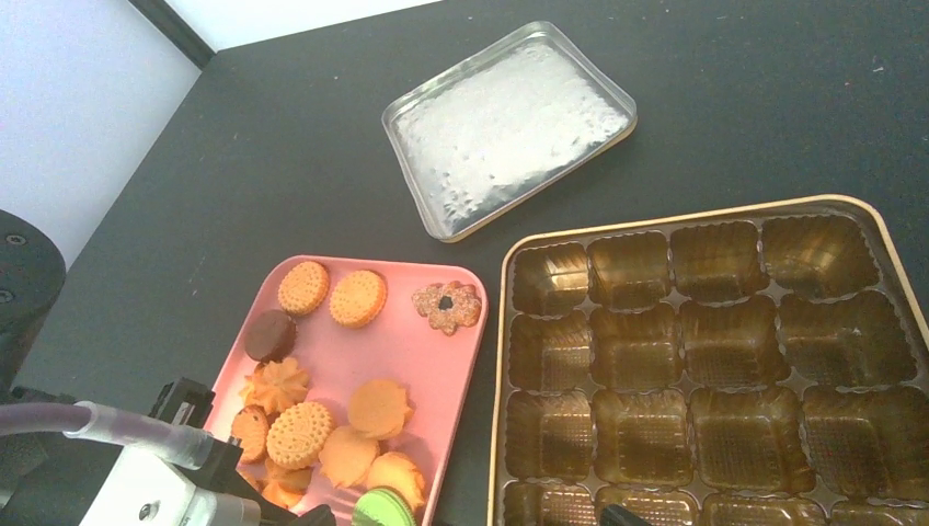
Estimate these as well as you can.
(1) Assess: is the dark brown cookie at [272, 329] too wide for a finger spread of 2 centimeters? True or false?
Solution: true
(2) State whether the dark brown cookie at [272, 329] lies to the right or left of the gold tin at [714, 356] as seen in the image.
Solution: left
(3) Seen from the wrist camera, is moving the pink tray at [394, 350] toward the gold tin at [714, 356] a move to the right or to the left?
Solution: right
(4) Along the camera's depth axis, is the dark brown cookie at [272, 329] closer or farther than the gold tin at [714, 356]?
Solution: farther
